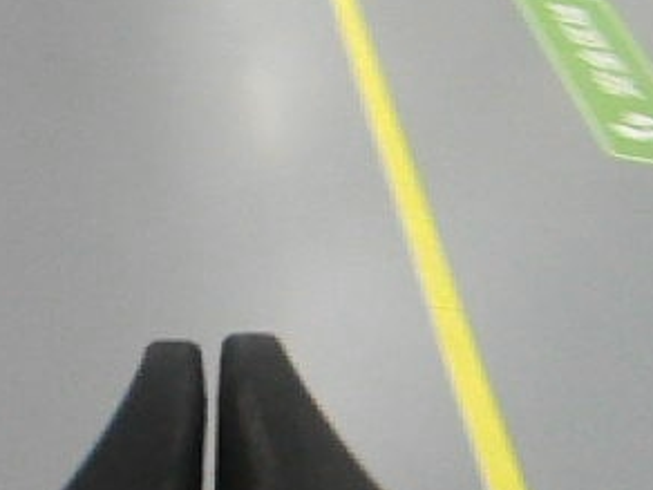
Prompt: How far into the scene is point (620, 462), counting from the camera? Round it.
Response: 5 feet.

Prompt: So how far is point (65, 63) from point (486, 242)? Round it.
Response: 3 feet.

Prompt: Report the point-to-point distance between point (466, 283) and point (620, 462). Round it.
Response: 1 foot.

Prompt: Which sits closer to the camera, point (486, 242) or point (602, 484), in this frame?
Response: Point (602, 484).

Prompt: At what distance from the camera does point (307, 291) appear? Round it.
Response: 6 feet.

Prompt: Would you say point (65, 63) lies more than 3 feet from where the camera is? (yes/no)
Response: Yes.

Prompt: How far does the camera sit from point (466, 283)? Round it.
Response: 6 feet.

